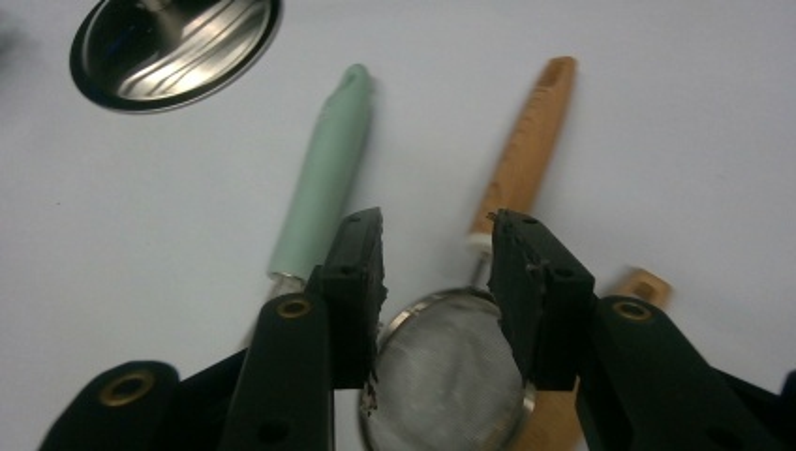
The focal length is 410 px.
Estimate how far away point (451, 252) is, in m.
0.188
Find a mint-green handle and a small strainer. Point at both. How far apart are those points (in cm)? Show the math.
Mint-green handle: pixel (323, 177), depth ≈ 18.7 cm
Small strainer: pixel (451, 382), depth ≈ 15.1 cm
Offset across the image ≈ 9.6 cm
Depth offset = 18.7 - 15.1 = 3.6 cm
Distance = √(offset across the image² + depth offset²) = √(9.6² + 3.6²) = 10.3 cm
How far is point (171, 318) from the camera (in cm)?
19.1
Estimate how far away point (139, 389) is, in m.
0.056
